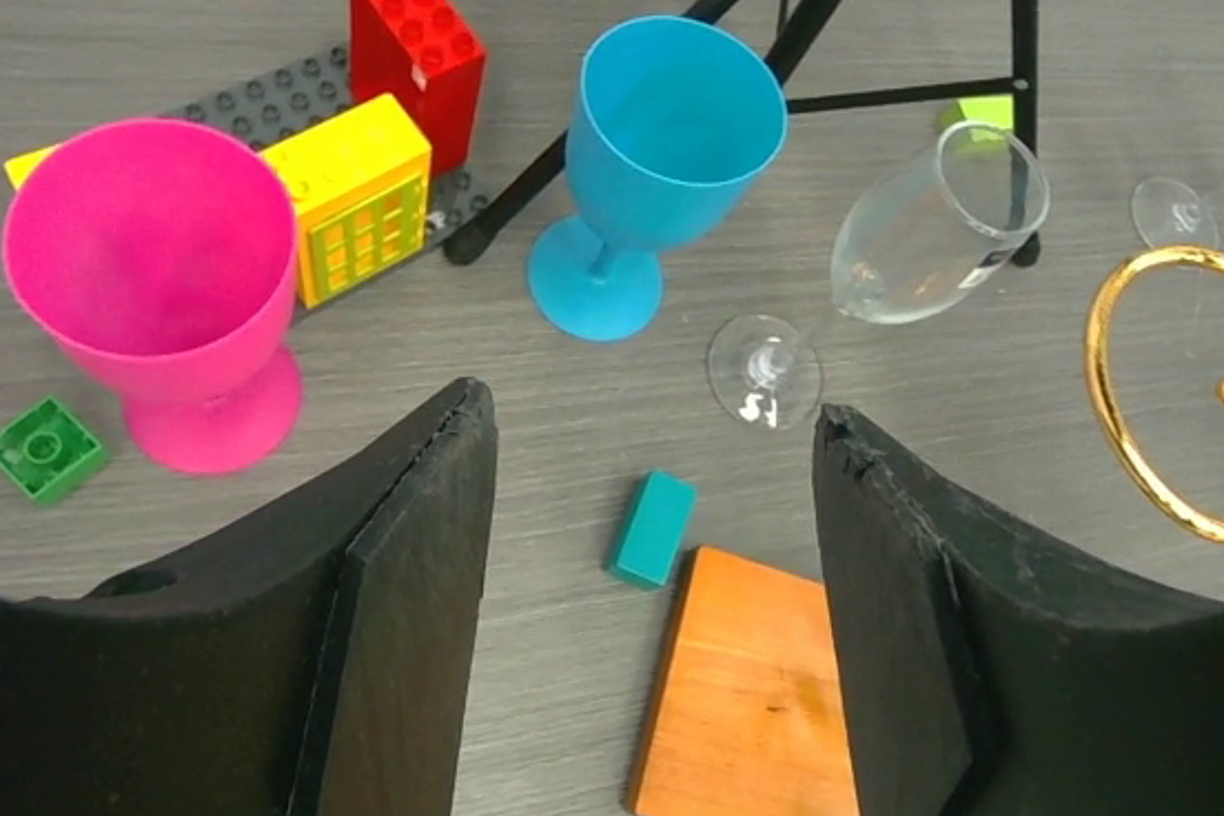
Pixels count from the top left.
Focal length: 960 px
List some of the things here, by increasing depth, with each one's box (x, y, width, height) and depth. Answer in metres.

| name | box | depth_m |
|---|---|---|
| clear wine glass | [707, 122, 342, 306] | 0.358 |
| pink plastic goblet | [2, 118, 300, 357] | 0.359 |
| yellow toy brick | [262, 93, 170, 215] | 0.387 |
| blue plastic goblet | [528, 16, 259, 325] | 0.442 |
| teal block | [608, 470, 88, 120] | 0.446 |
| gray toy baseplate | [164, 42, 324, 275] | 0.493 |
| green toy brick | [938, 95, 75, 56] | 0.631 |
| clear wine glass | [1131, 175, 89, 73] | 0.678 |

